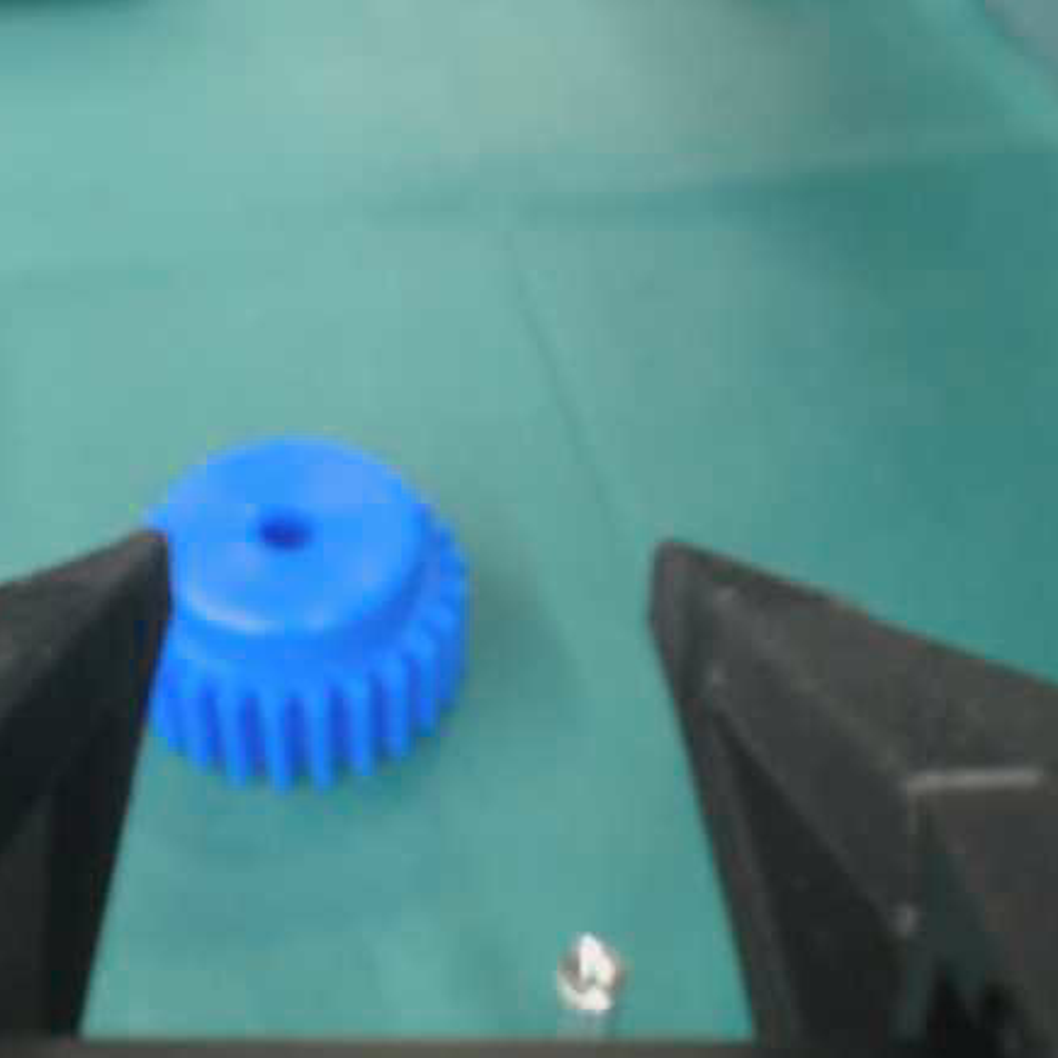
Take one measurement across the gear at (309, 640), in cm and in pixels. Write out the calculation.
True size ≈ 7.8 cm
Endpoints: (308, 782), (312, 439)
Size in the image = √((312 - 308)² + (782 - 439)²) = 343 px
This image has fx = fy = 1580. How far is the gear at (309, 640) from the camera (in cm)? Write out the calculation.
Distance = focal length · true size / size in the image = 1580 · 7.8 / 343 = 35.9 cm
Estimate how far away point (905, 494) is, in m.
0.42
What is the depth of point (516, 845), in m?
0.34
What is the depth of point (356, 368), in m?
0.45
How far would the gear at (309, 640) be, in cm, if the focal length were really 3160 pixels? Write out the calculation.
Distance = focal length · true size / size in the image = 3160 · 7.8 / 343 = 71.9 cm
